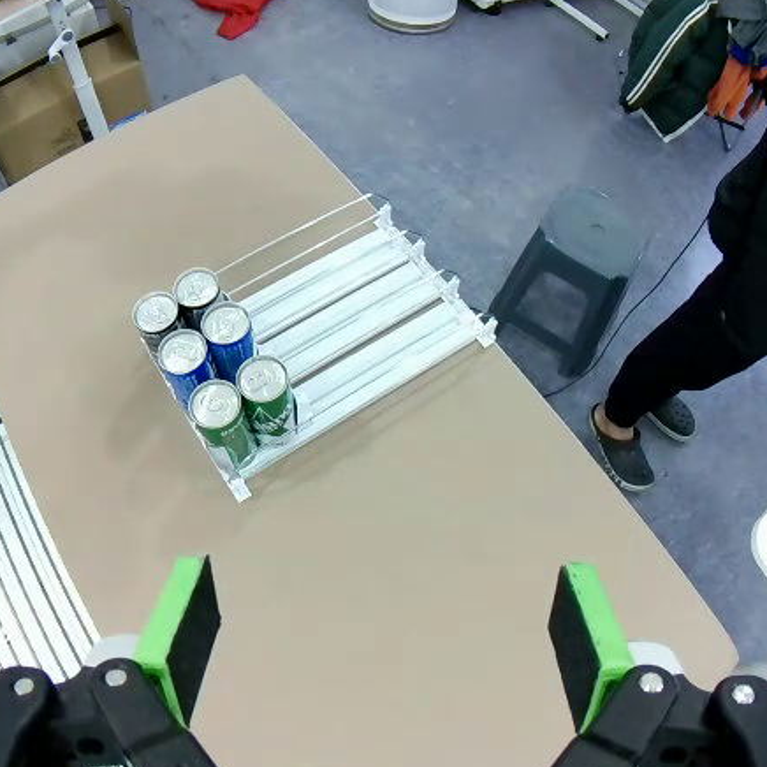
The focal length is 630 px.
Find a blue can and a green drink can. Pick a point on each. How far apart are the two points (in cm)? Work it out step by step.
Blue can: at (227, 331), depth ~ 63.3 cm
Green drink can: at (262, 379), depth ~ 61.3 cm
Offset in the image plane ~ 6.4 cm
Depth offset = 63.3 - 61.3 = 2.0 cm
Total distance = sqrt(offset in the image plane**2 + depth offset**2) = sqrt(6.4**2 + 2.0**2) = 6.7 cm
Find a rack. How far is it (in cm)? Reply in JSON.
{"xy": [365, 317], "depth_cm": 80.4}
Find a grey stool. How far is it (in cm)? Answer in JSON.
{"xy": [588, 243], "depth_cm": 146.4}
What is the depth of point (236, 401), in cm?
60.2
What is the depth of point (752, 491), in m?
1.688
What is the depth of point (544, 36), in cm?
249.5
